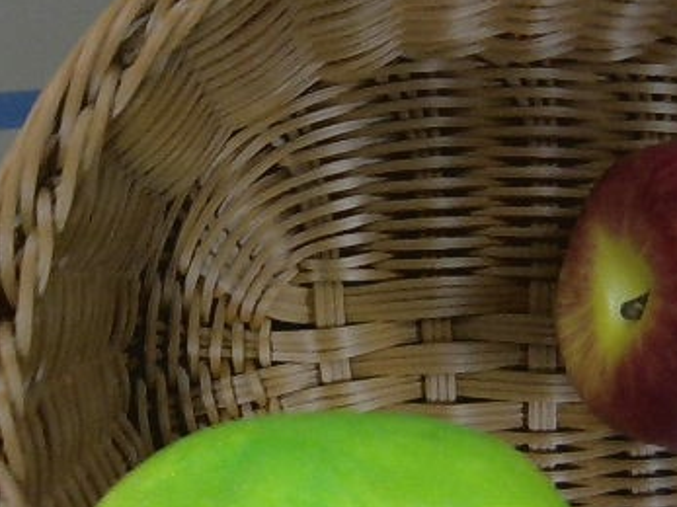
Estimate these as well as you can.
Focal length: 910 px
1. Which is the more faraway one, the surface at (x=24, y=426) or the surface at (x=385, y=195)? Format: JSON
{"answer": "surface at (x=385, y=195)"}
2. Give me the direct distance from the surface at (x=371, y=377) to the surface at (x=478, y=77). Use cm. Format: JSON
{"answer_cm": 8.5}
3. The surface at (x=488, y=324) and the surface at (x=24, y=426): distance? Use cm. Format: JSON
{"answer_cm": 12.9}
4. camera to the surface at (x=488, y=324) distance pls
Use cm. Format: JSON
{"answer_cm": 25.2}
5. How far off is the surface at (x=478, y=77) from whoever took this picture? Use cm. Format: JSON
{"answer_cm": 24.6}
